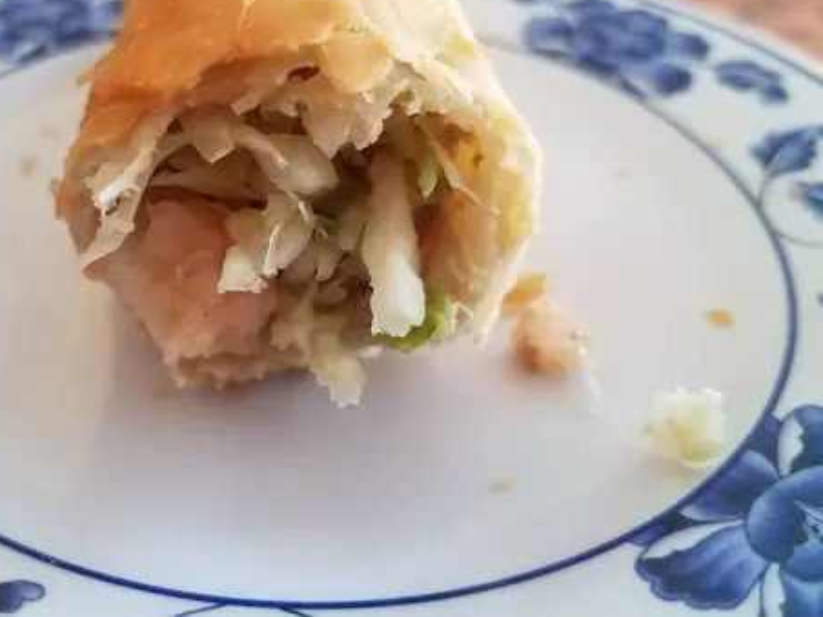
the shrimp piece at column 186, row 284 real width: 1.3 centimeters
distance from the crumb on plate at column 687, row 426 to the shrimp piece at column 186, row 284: 5.7 centimeters
